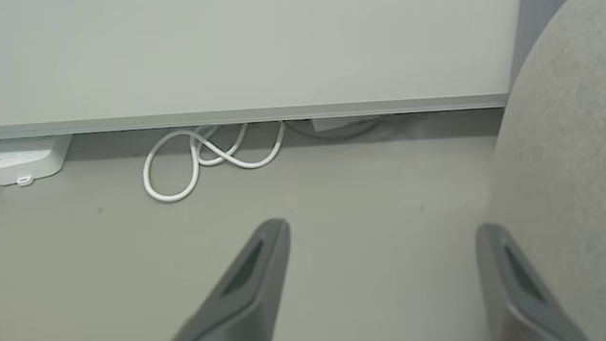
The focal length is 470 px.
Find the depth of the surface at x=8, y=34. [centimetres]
Roughly 63.7 cm.
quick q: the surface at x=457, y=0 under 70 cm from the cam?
Yes.
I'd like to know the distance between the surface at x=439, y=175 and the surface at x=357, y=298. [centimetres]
Roughly 22.0 cm.
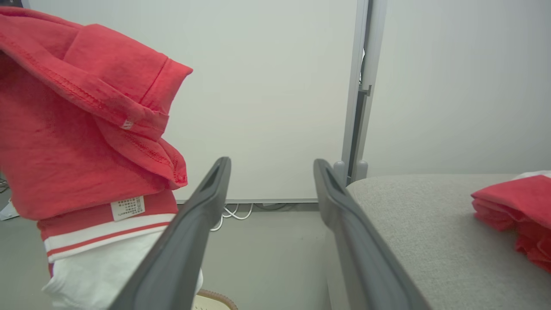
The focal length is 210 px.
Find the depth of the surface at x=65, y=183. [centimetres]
Roughly 14.7 cm.
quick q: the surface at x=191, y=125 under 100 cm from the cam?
Yes.
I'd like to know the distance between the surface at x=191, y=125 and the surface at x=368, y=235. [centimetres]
Roughly 73.2 cm.
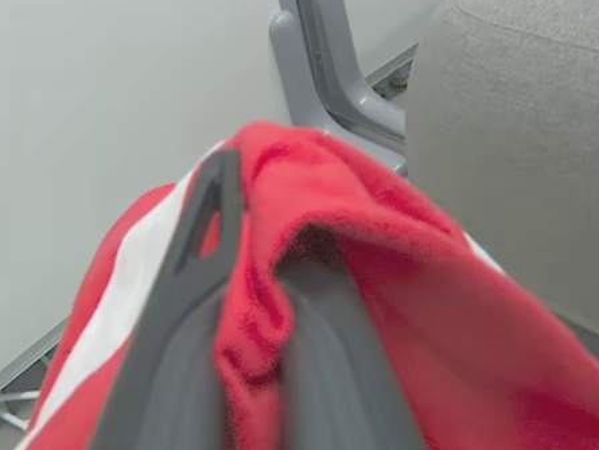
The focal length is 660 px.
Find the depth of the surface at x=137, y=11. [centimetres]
Roughly 59.7 cm.
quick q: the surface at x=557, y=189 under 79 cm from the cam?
Yes.
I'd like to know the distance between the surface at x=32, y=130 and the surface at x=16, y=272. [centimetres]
Roughly 14.4 cm.
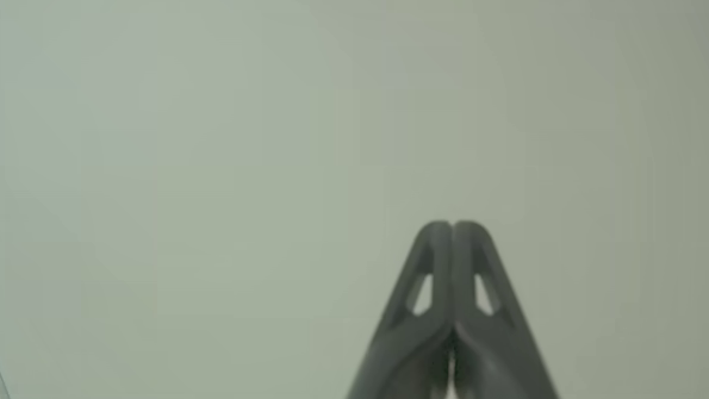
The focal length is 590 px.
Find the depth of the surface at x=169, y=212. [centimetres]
Roughly 85.7 cm.
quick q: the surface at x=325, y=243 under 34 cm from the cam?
No.
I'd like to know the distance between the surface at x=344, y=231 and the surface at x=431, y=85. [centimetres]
Roughly 24.1 cm.
